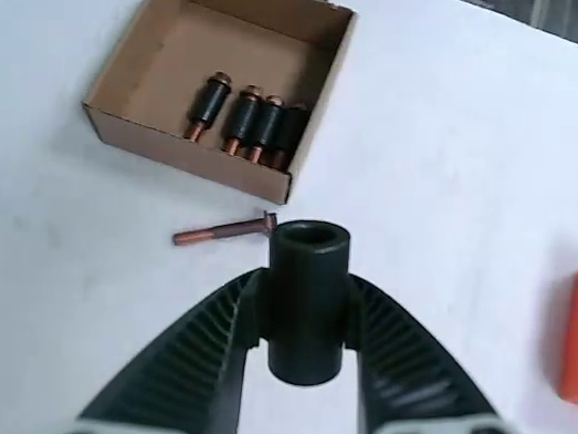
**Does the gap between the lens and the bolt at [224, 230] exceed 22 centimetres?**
yes

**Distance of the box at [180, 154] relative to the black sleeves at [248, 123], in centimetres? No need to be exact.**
Roughly 6 centimetres.

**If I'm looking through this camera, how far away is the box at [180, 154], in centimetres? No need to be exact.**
36 centimetres from the camera.

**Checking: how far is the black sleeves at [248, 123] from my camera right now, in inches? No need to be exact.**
I'd say 15 inches.

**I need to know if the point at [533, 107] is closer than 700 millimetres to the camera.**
yes

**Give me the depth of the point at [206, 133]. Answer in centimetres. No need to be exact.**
Roughly 40 centimetres.

